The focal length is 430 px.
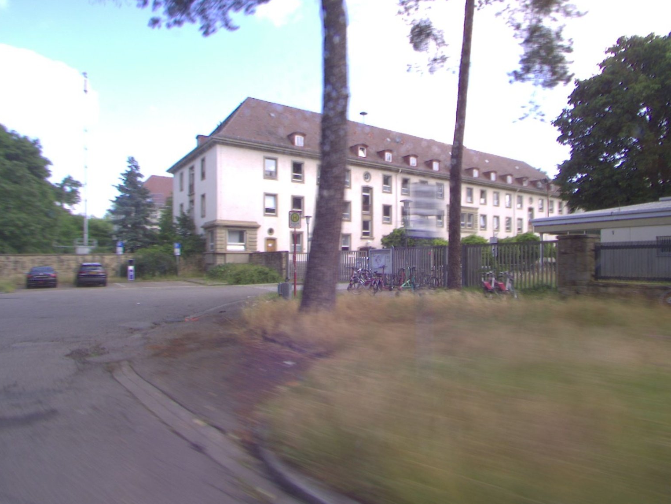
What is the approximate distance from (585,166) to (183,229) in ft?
121

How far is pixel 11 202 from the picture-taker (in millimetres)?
43492

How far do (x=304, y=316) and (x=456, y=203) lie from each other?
11272 mm

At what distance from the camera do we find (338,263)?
980cm

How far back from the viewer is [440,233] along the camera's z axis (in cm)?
437

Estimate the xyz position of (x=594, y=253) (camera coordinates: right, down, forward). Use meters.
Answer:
(9.16, 0.07, 14.77)

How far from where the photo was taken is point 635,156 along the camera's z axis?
96.5 feet

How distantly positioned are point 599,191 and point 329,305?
3086cm

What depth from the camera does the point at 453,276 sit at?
58.4 ft

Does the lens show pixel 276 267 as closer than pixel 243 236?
Yes

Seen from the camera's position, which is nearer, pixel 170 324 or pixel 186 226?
pixel 170 324

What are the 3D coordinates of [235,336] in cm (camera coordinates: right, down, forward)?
(-198, 161, 869)

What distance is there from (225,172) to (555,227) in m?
28.5

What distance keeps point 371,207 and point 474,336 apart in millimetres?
44249

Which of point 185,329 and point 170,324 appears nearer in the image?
point 185,329

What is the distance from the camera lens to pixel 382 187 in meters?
50.6

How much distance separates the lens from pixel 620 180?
114ft

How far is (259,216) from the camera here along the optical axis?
42395 millimetres

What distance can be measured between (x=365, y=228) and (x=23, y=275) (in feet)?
109

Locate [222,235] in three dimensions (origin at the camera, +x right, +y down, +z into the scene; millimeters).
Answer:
(-10298, -1394, 40361)

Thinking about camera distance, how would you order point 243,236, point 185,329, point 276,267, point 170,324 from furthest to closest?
1. point 243,236
2. point 276,267
3. point 170,324
4. point 185,329

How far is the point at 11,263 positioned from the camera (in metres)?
34.8

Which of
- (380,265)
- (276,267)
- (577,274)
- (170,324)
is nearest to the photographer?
(170,324)
